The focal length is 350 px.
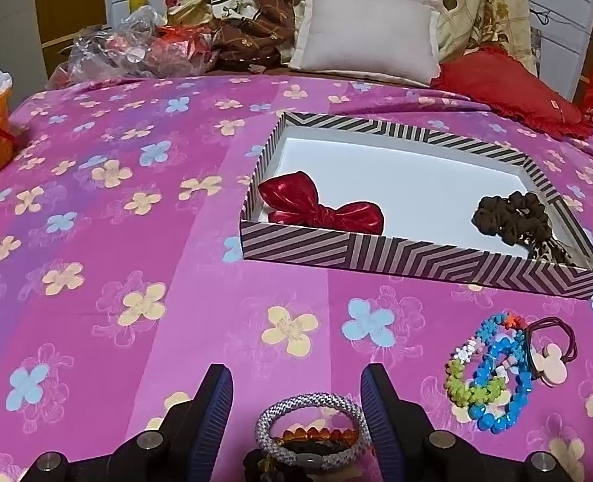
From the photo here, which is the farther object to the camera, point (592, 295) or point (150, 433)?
point (592, 295)

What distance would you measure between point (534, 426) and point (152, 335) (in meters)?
0.260

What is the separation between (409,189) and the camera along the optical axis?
355mm

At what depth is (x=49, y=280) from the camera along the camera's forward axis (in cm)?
24.5

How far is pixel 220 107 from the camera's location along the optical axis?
52.9 centimetres

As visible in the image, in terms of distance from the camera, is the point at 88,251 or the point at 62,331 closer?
the point at 62,331

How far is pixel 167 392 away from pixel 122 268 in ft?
0.394

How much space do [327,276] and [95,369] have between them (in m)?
0.175

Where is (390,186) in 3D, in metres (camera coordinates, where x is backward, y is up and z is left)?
(-0.356, 0.058, -0.097)

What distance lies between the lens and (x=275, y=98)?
55.7 cm

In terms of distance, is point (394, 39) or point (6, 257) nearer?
point (6, 257)

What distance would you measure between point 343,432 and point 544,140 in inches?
27.30

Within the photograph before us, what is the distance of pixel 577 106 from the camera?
98.1 cm

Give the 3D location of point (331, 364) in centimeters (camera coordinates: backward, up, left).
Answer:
(-20.3, -7.4, -2.1)

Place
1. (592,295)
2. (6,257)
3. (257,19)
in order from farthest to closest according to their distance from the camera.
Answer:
(257,19) → (6,257) → (592,295)

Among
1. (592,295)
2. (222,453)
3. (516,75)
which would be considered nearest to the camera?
(222,453)

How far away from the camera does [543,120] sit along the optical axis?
1.988 ft

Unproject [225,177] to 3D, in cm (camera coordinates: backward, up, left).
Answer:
(-36.0, 6.8, 7.4)

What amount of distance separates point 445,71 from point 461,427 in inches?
35.99

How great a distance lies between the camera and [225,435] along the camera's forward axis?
0.544 ft

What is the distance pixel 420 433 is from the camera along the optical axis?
7.5cm

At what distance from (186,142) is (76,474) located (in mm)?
404

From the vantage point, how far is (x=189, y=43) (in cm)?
79.7
